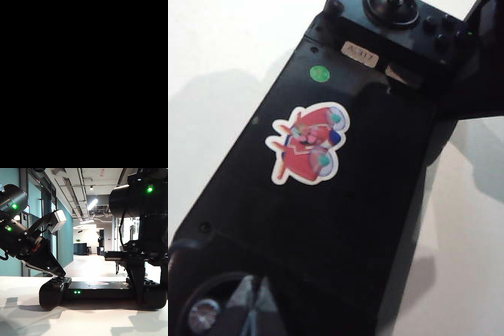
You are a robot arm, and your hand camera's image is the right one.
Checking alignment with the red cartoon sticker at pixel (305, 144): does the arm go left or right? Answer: Right for the red cartoon sticker at pixel (305, 144).
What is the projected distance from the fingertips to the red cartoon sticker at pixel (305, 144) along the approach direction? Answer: Something like 6.6 cm.
